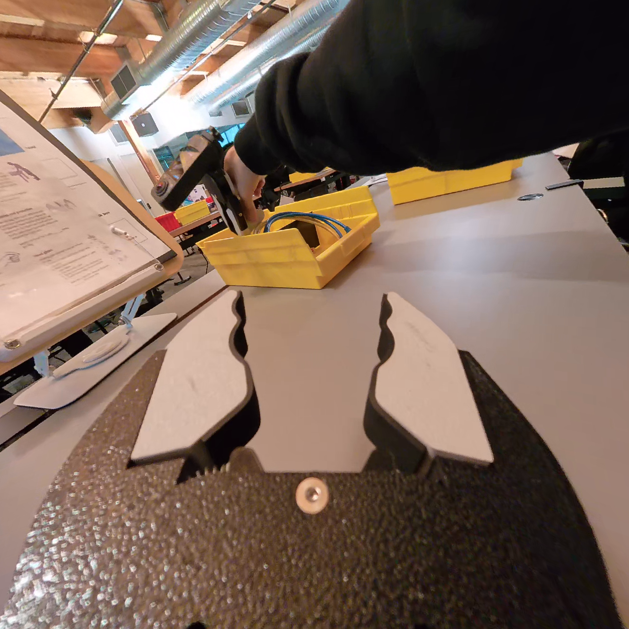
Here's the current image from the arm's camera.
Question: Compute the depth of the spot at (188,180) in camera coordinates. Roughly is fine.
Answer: approx. 37 centimetres

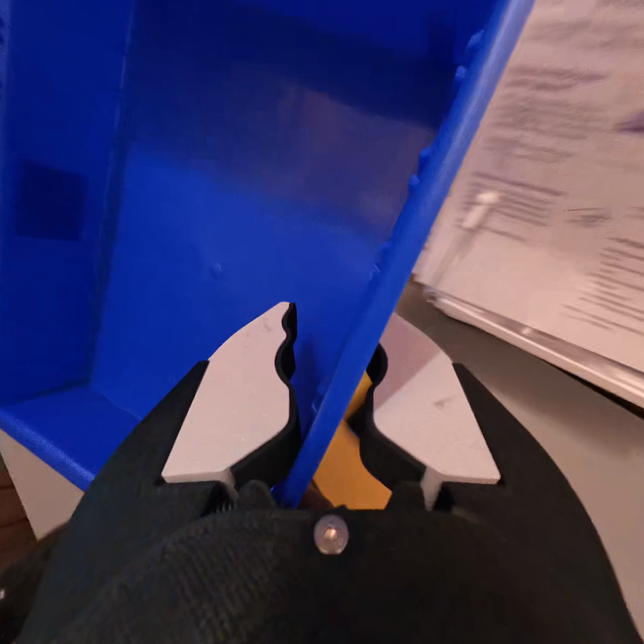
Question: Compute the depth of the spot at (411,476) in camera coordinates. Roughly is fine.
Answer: approx. 7 centimetres

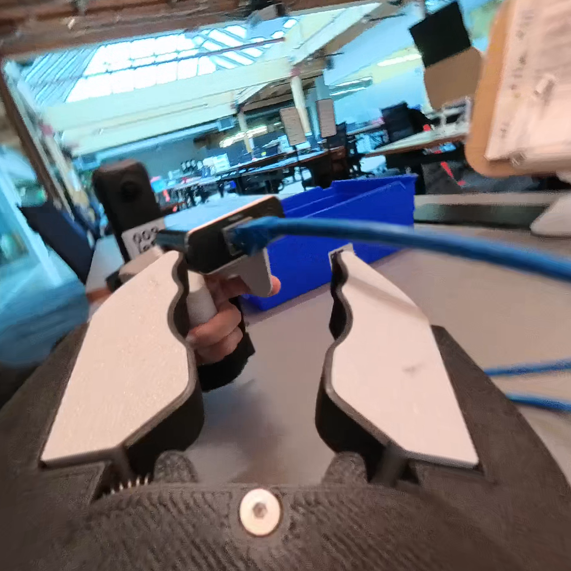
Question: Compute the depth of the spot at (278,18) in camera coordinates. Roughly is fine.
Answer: approx. 475 centimetres

